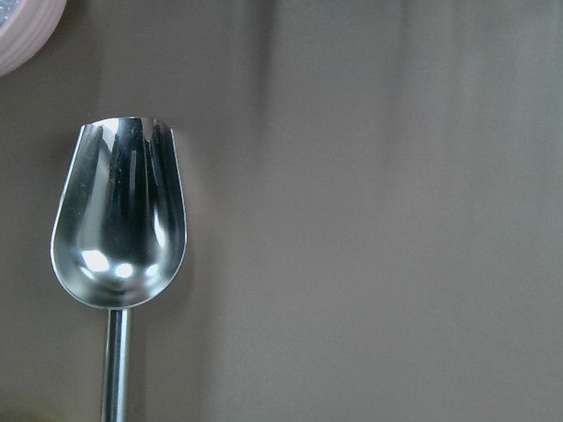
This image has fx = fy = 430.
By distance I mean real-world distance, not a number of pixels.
Input: Can you estimate how far point x=77, y=133 is from point x=235, y=242? Tell me briefly.
Output: The straight-line distance between point x=235, y=242 and point x=77, y=133 is 15.6 centimetres.
Input: What depth would a depth sensor at the camera report for point x=511, y=295? Tell me briefly.
Output: Point x=511, y=295 has a depth from the camera of 35.7 centimetres.
Input: how far is it the metal scoop at x=120, y=221 to point x=142, y=202
Answer in a sentence.
Output: From the metal scoop at x=120, y=221 to point x=142, y=202 it is 2.1 centimetres.
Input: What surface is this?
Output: A plain, smooth grey surface
Input: For this image, determine the depth of the metal scoop at x=120, y=221. Answer in a sentence.
Output: The metal scoop at x=120, y=221 appears at a camera distance of 32.3 centimetres.
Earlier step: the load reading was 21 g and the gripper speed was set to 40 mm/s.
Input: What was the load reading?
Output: The load reading was 21 g.
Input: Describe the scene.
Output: A shiny metal scoop lies on the left side of a plain grey surface, with its handle running off the bottom edge. Part of a pale pink, rounded object shows in the top left corner, and something blurry and yellowish is in the bottom left corner. The right side is empty.
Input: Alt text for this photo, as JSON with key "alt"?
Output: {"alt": "A shiny metal scoop lying on a plain grey surface, with part of a pale pink round object in the top left corner"}
